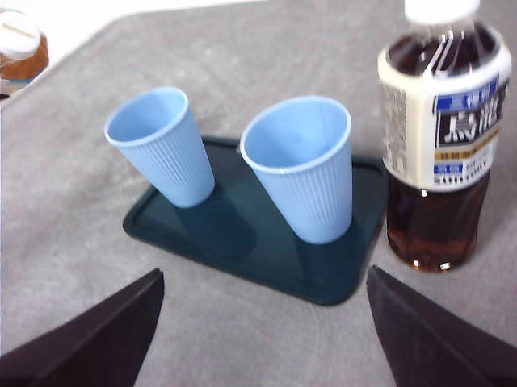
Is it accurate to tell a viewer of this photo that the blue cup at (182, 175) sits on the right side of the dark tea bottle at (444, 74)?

no

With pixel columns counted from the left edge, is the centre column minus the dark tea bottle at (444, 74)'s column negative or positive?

negative

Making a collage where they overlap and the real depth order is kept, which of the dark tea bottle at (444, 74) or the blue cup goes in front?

the dark tea bottle

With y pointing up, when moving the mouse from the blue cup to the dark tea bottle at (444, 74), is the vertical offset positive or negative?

positive

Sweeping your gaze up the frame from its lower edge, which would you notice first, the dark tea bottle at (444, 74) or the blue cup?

the blue cup

